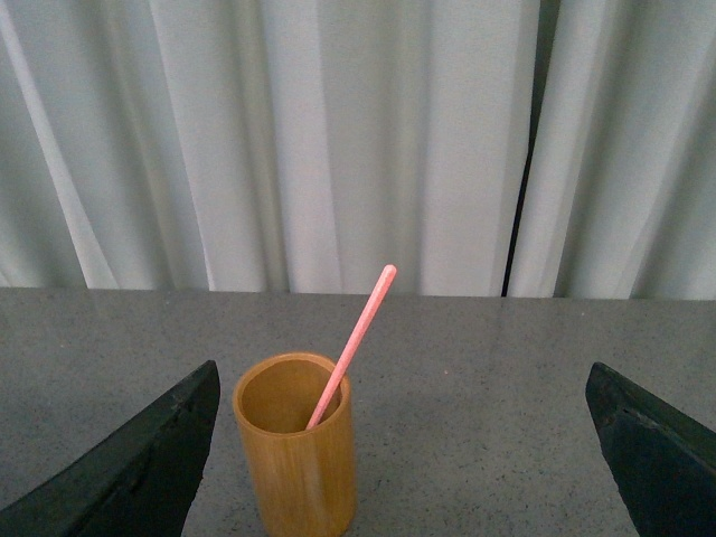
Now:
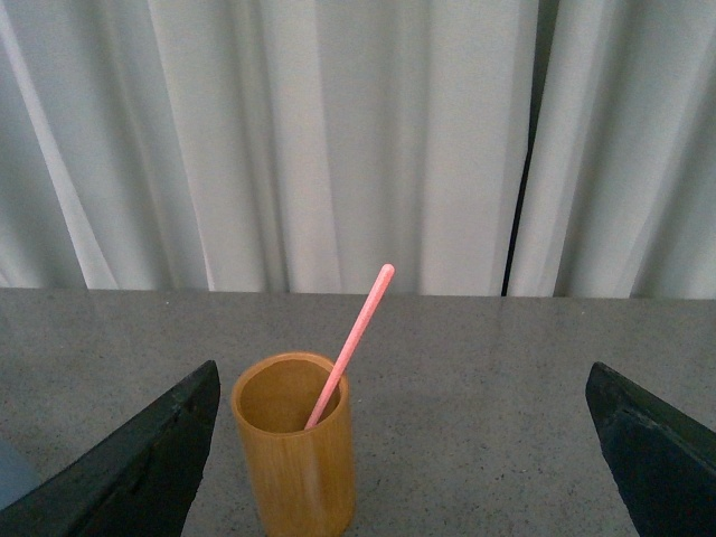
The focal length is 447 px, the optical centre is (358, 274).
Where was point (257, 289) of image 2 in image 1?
[258, 289]
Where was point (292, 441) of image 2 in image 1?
[294, 441]
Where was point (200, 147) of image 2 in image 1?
[201, 146]
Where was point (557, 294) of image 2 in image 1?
[557, 295]
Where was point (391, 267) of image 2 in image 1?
[393, 268]
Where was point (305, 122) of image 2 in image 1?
[307, 122]
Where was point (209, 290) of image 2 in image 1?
[210, 290]
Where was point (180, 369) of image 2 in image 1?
[181, 369]
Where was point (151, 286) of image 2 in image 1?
[151, 286]
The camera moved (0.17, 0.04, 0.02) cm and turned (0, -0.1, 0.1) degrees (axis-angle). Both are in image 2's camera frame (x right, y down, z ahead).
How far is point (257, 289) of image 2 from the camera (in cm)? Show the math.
Match in image 1: (258, 289)
Lens distortion: small
Without the rotation = (258, 289) rotated by (0, 0.1, -0.1) degrees = (259, 289)
Disparity in x = 259 - 257 = 2 px, too small to triangulate
Depth by eye: about 68.3 cm
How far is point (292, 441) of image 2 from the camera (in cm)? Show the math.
Match in image 1: (294, 441)
Lens distortion: small
Without the rotation = (294, 441) rotated by (0, 0.1, -0.1) degrees = (295, 441)
Disparity in x = 295 - 292 = 3 px, too small to triangulate
Depth by eye: about 27.7 cm
